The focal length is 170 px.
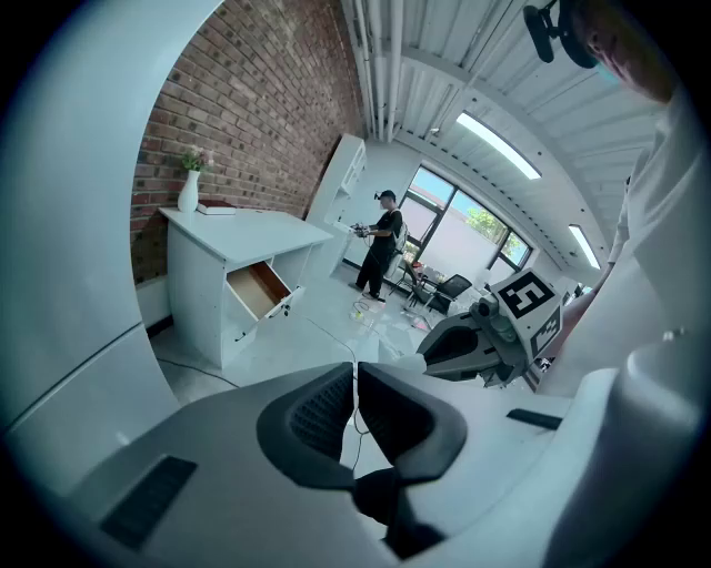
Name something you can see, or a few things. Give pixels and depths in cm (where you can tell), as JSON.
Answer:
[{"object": "person", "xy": [383, 244], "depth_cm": 259.9}, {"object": "vase", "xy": [189, 194]}, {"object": "brick wall", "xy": [254, 122]}]

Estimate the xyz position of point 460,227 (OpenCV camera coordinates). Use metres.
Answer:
(2.668, -1.382, 3.786)

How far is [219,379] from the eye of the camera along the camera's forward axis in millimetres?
812

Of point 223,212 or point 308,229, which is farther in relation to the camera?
point 308,229

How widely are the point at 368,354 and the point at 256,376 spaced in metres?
1.142

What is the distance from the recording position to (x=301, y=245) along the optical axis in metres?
1.082

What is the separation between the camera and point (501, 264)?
3.914m

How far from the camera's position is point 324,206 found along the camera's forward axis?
2444mm

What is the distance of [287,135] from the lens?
3.967 ft

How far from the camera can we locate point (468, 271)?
4122 millimetres

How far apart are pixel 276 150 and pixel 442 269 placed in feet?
14.157

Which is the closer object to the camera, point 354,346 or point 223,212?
point 223,212

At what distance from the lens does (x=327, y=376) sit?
0.083 m

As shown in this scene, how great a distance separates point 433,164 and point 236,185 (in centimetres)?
399.3

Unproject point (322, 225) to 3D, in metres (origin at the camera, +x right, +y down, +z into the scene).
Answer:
(-0.533, -0.894, 2.563)

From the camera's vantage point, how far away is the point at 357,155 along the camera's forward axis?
218.7 cm

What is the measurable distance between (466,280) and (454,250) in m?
1.738

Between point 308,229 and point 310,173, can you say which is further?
point 310,173
